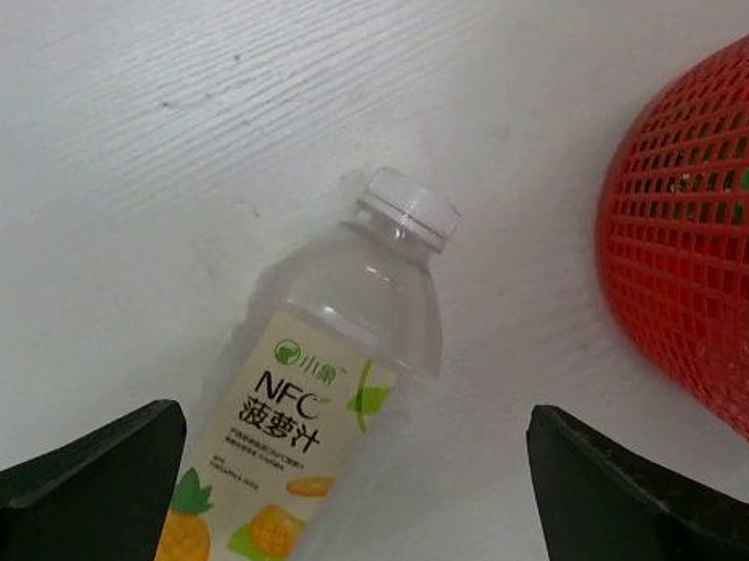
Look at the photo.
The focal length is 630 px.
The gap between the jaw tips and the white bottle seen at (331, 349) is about 7.6 centimeters.
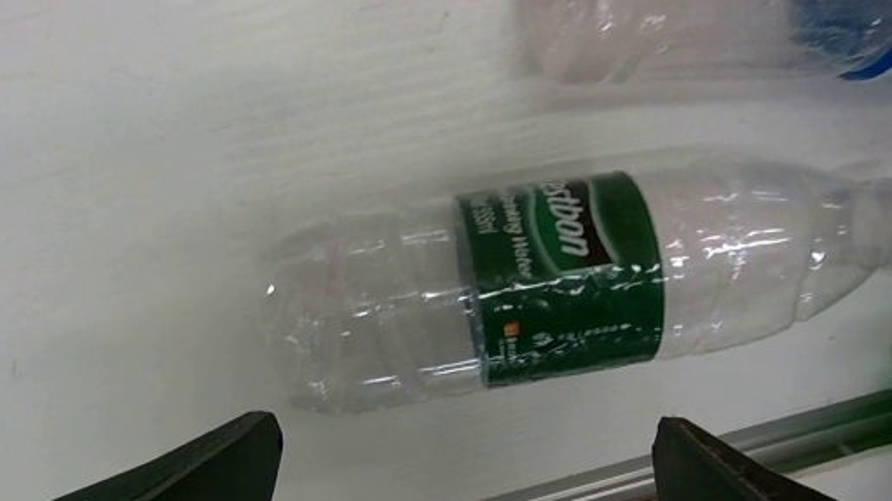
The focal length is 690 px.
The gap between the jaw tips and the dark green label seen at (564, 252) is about 6.8 centimeters.
